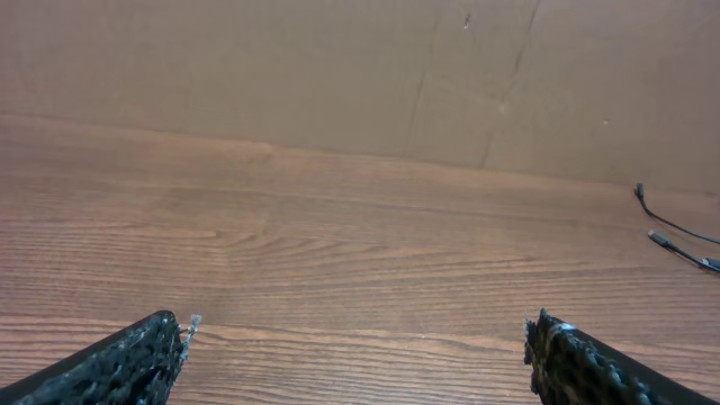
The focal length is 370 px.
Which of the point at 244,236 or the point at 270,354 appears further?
the point at 244,236

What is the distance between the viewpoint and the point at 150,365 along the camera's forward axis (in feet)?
0.270

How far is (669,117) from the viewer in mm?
639

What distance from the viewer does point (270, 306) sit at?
312 mm

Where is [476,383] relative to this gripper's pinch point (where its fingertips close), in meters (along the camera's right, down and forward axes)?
(0.090, 0.105, 0.184)

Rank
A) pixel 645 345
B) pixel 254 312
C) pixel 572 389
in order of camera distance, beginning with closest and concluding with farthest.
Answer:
1. pixel 572 389
2. pixel 254 312
3. pixel 645 345

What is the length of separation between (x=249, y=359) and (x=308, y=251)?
13.5 cm

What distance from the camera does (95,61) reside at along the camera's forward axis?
531mm

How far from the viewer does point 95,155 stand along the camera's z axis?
48.5cm

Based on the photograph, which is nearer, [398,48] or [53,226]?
[53,226]

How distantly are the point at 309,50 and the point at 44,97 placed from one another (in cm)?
41.2

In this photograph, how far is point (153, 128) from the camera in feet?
1.923

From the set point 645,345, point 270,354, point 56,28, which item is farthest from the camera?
point 56,28

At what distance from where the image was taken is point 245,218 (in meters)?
0.414

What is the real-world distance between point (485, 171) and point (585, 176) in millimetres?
209

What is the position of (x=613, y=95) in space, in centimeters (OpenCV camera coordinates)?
(42.7, -18.3, 61.2)

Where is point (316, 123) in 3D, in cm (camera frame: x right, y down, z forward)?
(-7.3, -13.1, 60.0)

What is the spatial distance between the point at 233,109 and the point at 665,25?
2.253 feet

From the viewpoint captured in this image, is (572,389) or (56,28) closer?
(572,389)

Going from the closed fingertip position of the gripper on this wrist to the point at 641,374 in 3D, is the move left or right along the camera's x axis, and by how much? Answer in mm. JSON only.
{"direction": "right", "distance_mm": 51}

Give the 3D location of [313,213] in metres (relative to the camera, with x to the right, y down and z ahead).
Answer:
(-0.058, 0.012, 0.447)

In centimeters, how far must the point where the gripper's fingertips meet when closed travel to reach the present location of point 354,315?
23.2

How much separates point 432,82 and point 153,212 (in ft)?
1.432

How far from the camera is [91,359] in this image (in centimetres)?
6.7

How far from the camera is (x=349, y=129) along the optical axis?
0.611 meters

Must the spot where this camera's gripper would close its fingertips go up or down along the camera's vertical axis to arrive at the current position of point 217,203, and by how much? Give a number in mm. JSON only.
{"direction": "up", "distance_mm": 34}

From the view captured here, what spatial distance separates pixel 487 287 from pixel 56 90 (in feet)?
2.188
